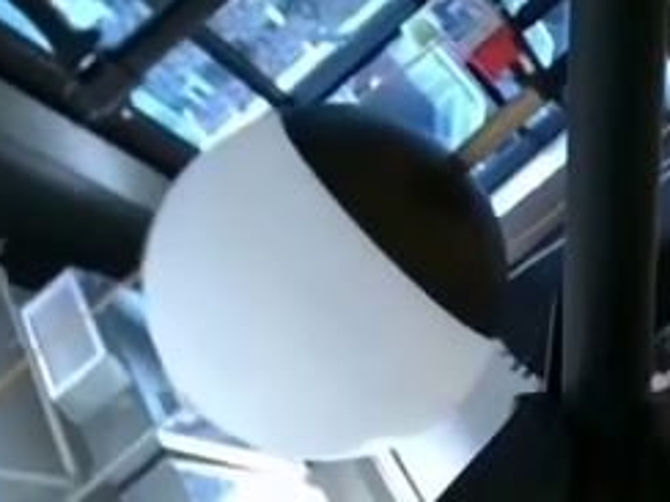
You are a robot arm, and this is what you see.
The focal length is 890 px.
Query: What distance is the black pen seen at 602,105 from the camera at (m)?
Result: approximately 0.087 m
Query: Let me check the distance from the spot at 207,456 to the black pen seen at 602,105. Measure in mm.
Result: approximately 4507 mm
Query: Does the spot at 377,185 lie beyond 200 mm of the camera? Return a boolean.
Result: true
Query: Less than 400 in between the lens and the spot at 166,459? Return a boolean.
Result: true
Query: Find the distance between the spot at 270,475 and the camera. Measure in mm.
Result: approximately 4708 mm
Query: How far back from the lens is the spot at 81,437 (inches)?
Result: approximately 171.6 in
